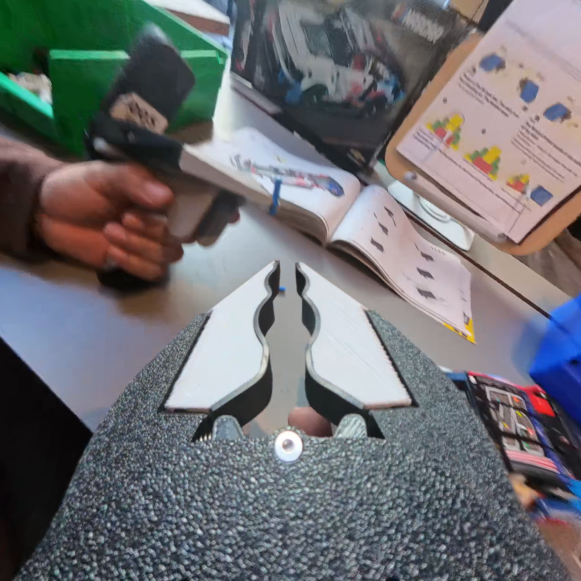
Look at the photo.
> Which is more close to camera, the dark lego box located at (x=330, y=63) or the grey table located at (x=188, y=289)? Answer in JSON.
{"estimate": "grey table"}
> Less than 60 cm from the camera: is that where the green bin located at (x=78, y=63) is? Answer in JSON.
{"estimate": true}
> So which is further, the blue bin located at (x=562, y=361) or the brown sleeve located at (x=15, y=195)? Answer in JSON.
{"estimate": "blue bin"}
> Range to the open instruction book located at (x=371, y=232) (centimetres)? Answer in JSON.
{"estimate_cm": 36.9}
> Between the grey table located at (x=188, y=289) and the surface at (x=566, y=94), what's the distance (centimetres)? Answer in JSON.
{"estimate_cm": 64.7}
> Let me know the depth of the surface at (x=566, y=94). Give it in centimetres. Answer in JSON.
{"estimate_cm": 39.1}
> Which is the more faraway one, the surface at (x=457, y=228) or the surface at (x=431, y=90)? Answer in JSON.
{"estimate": "surface at (x=457, y=228)"}
